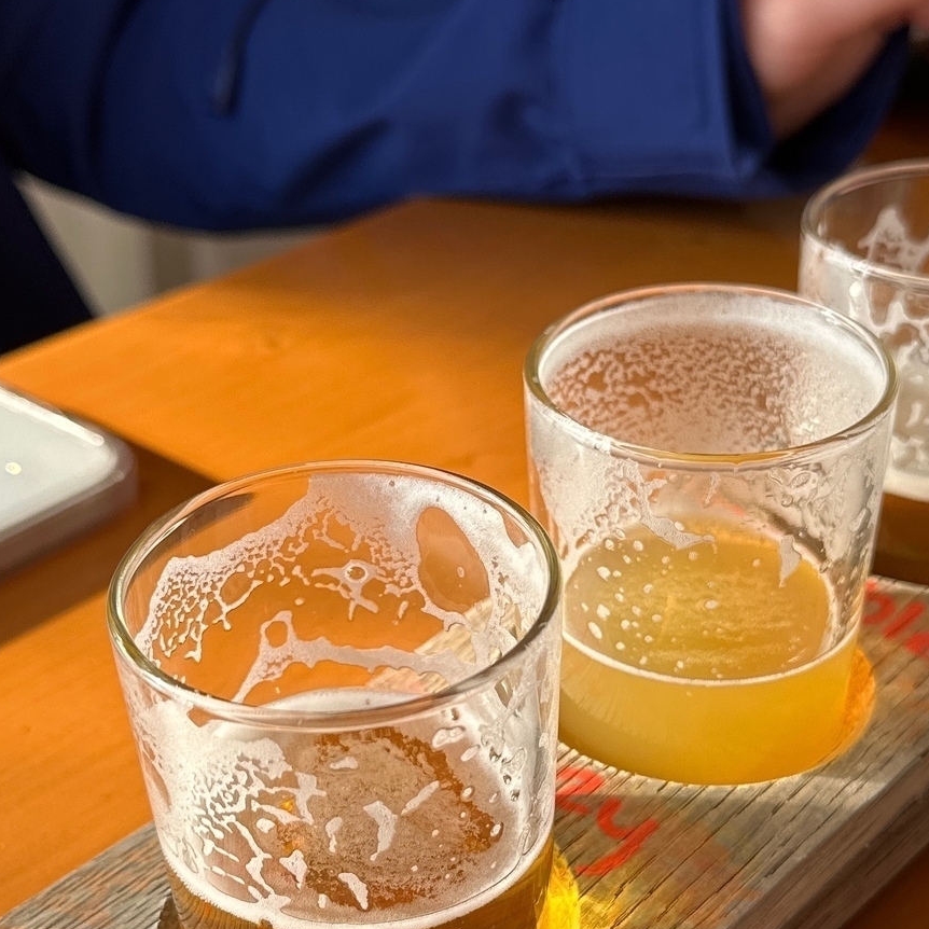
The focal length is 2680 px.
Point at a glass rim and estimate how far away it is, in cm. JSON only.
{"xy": [356, 711], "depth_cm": 35.7}
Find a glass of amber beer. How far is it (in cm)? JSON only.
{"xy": [352, 757], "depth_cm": 36.9}
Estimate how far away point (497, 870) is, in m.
0.388
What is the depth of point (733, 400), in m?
0.472
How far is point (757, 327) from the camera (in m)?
0.462
